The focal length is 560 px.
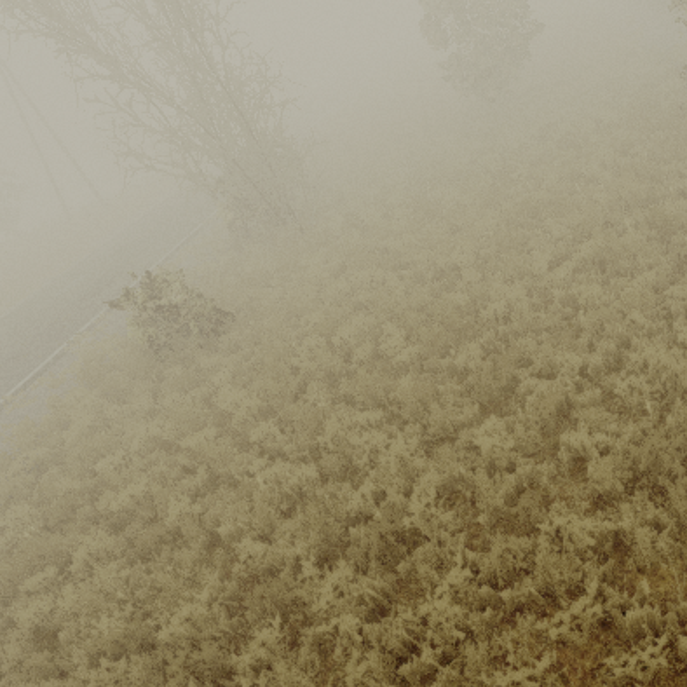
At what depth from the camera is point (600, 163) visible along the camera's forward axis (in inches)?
526

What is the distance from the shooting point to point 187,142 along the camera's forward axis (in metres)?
17.0

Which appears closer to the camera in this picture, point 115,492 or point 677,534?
point 677,534

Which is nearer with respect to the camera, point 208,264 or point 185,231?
point 208,264

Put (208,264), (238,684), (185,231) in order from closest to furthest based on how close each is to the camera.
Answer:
1. (238,684)
2. (208,264)
3. (185,231)

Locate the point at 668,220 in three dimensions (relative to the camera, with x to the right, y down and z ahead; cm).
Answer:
(614, -233, 985)

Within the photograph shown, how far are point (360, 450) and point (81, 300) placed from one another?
16262 millimetres

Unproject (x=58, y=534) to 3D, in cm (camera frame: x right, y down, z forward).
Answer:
(-440, 297, 939)

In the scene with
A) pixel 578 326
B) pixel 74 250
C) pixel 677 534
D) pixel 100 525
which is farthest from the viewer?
pixel 74 250

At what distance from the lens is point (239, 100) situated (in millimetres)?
18314

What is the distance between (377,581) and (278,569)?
5.78 feet

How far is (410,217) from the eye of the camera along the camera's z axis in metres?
15.1

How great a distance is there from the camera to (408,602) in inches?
244

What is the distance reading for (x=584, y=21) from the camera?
30504 millimetres

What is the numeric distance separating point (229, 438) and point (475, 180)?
32.2 feet

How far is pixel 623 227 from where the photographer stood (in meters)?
10.6

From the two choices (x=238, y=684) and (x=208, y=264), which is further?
(x=208, y=264)

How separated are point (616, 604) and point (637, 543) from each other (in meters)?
0.72

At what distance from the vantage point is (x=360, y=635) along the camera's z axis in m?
6.15

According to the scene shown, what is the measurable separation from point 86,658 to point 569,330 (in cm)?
792

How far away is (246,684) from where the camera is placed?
573 cm
